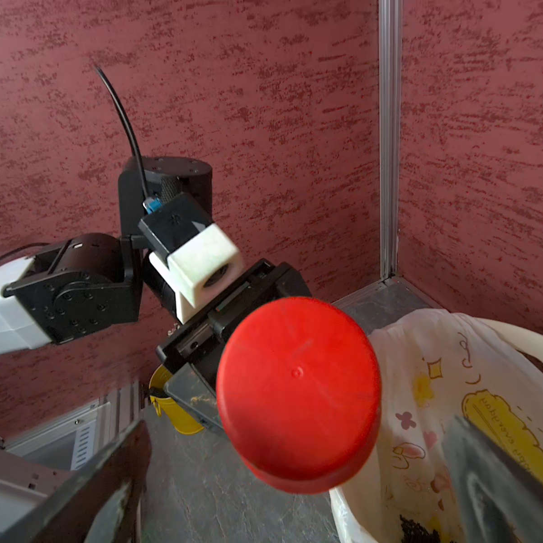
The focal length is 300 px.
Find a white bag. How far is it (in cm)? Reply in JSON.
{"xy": [451, 372], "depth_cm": 33.6}
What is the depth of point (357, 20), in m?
0.58
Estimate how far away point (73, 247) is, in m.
0.25
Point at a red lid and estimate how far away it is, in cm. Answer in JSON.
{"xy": [297, 387], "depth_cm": 11.3}
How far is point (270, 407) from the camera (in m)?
0.11
